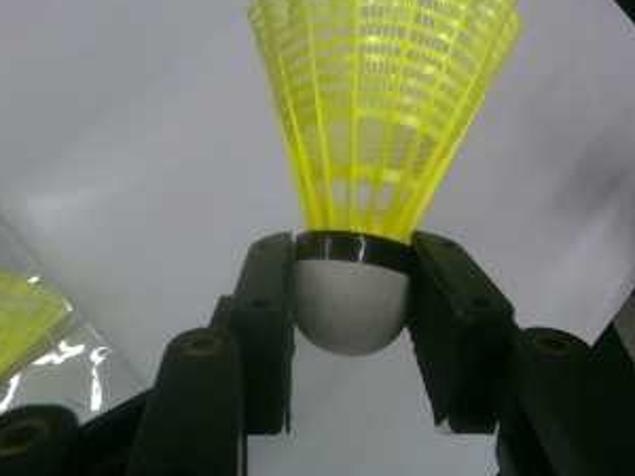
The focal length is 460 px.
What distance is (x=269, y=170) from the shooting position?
331 millimetres

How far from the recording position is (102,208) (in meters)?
0.29

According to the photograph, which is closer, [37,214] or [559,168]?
[37,214]

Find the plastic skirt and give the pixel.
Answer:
[382, 106]

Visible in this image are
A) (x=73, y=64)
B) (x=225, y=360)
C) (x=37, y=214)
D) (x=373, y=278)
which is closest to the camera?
(x=225, y=360)

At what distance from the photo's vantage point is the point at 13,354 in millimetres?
238

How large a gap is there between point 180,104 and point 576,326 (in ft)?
1.17

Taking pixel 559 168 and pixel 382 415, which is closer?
pixel 382 415

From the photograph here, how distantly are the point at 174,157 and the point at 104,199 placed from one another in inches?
2.11

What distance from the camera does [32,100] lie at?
29.1 centimetres

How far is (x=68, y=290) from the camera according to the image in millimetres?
279

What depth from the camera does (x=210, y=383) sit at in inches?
2.42

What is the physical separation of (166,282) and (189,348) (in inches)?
9.46

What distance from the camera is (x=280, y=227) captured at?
1.071 ft

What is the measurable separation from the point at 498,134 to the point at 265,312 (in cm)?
37.2

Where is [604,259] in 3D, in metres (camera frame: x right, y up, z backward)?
(0.249, -0.019, -0.402)

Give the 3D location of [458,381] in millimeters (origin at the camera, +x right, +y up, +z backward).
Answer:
(23, -24, -76)

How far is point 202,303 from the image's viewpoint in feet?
0.99
